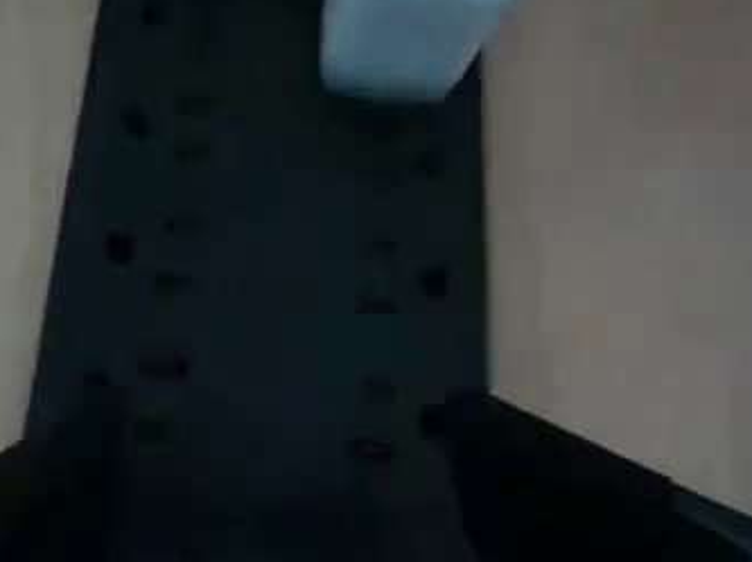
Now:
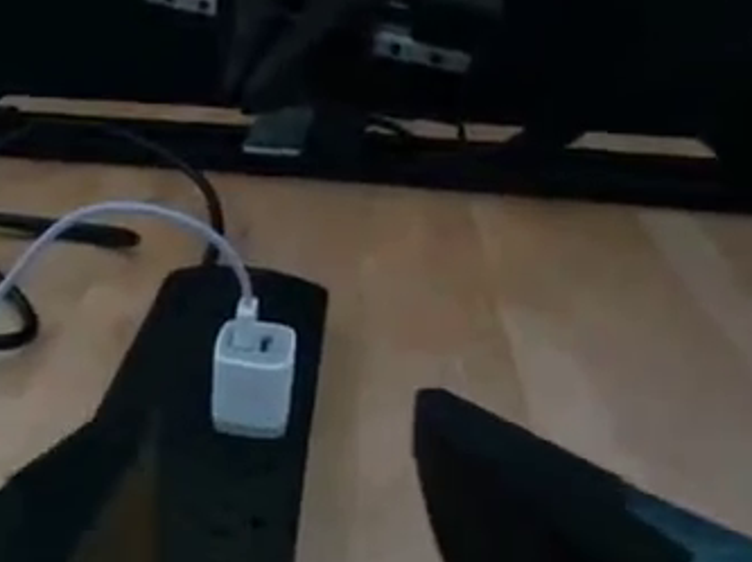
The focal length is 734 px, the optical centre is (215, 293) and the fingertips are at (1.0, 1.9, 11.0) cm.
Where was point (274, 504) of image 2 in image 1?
[449, 236]
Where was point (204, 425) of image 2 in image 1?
[308, 80]
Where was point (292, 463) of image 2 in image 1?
[466, 150]
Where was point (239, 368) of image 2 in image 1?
out of view
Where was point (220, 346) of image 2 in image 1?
out of view
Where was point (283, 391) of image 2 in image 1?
[488, 25]
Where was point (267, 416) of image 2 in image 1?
[437, 66]
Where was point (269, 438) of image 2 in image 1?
[434, 105]
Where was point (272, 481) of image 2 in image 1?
[442, 190]
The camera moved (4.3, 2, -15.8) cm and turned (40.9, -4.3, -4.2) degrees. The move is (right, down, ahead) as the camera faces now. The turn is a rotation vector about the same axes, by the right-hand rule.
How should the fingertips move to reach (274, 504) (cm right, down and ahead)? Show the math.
Match in image 1: (449, 236)
Lens distortion: small
With the camera's turn undone = (449, 236) rotated by (-40.9, 4.3, 4.2) degrees = (564, 872)
Shift in y = 872 - 504 = 368 px
Pixels from centre = 872 - 293 = 579 px
Depth = (focal length * move down - pixels from centre * move ahead) / shift = (734 * 2 - 579 * (-15.8)) / 368 = (1468 - (-9148.2)) / 368 = 10616.2 / 368 = 28.8 cm
Right of the camera = (x - centre x) * depth / focal length = (274 - 215) * 28.8 / 734 = 2.3 cm
Down from the camera = (y - centre y) * depth / focal length = (504 - 293) * 28.8 / 734 = 8.3 cm
From the fingertips = (right, down, depth) - fingertips = (2.3, 8.3, 28.8) - (1.0, 1.9, 11.0) = (1.3, 6.4, 17.8) cm
Would closing now pinch that exact spot? no
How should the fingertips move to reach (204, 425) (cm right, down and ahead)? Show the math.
Match in image 1: (308, 80)
Lens distortion: small
With the camera's turn undone = (308, 80) rotated by (-40.9, 4.3, 4.2) degrees = (370, 642)
Shift in y = 642 - 425 = 217 px
Pixels from centre = 642 - 293 = 349 px
Depth = (focal length * move down - pixels from centre * move ahead) / shift = (734 * 2 - 349 * (-15.8)) / 217 = (1468 - (-5514.2)) / 217 = 6982.2 / 217 = 32.2 cm
Right of the camera = (x - centre x) * depth / focal length = (204 - 215) * 32.2 / 734 = -0.5 cm
Down from the camera = (y - centre y) * depth / focal length = (425 - 293) * 32.2 / 734 = 5.8 cm
From the fingertips = (right, down, depth) - fingertips = (-0.5, 5.8, 32.2) - (1.0, 1.9, 11.0) = (-1.5, 3.9, 21.2) cm
Would closing now pinch that exact spot? no
